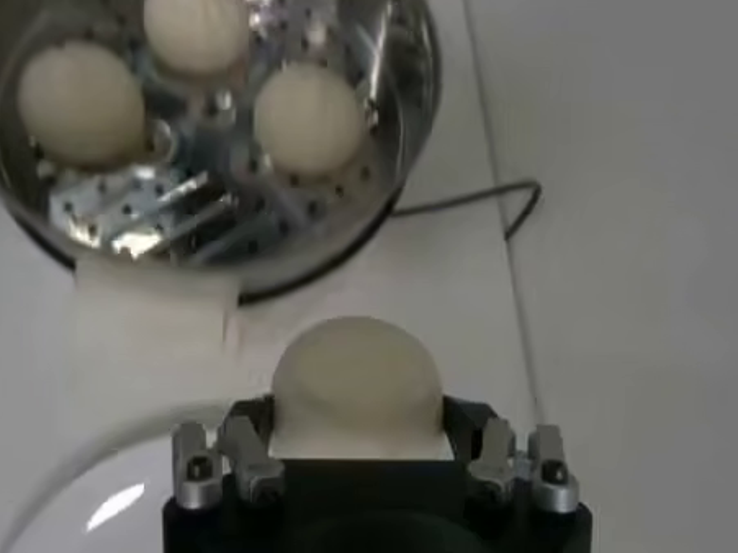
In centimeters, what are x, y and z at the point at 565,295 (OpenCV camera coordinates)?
(19.4, 1.9, 55.2)

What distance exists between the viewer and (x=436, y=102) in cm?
32.7

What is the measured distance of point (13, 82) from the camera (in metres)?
0.35

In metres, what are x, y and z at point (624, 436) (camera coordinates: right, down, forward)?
(0.234, 0.147, 0.511)

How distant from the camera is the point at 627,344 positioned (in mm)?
508

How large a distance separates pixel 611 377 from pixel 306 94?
38.8 cm

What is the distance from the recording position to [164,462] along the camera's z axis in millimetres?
411

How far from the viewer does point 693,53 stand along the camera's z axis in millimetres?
390

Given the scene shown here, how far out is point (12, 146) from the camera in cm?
33.7

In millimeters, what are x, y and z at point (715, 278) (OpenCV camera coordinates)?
(245, 2, 399)

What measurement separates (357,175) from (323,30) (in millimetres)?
128

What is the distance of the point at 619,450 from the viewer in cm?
50.6

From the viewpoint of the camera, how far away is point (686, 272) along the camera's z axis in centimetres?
42.4

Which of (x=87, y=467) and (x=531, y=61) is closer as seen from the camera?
(x=87, y=467)

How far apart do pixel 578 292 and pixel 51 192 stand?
0.47m

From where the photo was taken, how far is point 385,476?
15.9cm

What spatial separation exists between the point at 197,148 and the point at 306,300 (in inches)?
7.10

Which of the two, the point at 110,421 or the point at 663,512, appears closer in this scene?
the point at 110,421

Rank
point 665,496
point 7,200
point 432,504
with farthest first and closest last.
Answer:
point 665,496 > point 7,200 > point 432,504

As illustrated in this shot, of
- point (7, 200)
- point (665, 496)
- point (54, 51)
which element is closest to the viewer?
point (7, 200)

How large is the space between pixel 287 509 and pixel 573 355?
443mm

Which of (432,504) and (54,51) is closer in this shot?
(432,504)

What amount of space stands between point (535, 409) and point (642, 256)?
0.533ft
